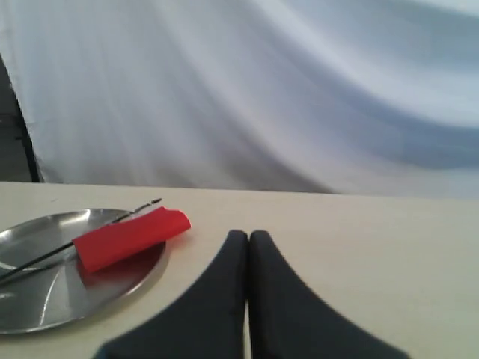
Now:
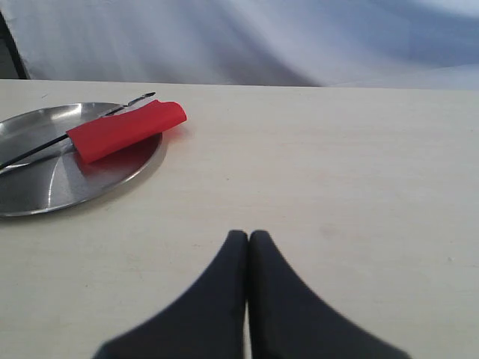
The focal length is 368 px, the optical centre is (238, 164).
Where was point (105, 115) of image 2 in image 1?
[111, 222]
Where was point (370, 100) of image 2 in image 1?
[370, 207]
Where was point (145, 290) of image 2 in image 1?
out of view
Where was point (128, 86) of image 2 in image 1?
[135, 190]
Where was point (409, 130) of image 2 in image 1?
[411, 240]
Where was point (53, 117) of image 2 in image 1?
[61, 223]
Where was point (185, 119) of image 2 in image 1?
[189, 227]
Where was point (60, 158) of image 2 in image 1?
[63, 268]
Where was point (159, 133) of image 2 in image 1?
[163, 242]
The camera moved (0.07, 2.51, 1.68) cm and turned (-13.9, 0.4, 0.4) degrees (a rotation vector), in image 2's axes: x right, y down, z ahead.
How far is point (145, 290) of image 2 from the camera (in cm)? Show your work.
In image 1: out of view, so can't triangulate
Depth ≈ 33.2 cm
